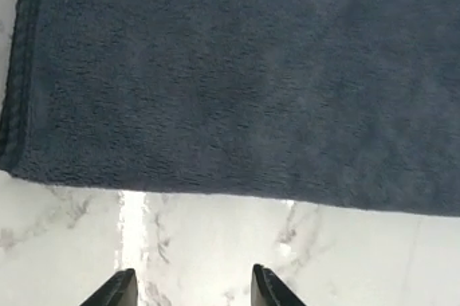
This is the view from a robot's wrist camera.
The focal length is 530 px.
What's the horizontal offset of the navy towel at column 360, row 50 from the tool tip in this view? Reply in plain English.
The side offset from the fingertips to the navy towel at column 360, row 50 works out to 0.069 m right.
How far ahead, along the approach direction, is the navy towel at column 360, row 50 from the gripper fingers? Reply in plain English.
In the pointing direction, the distance still to close between the jaws and the navy towel at column 360, row 50 is 0.108 m.
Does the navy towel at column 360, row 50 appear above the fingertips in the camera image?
Yes.
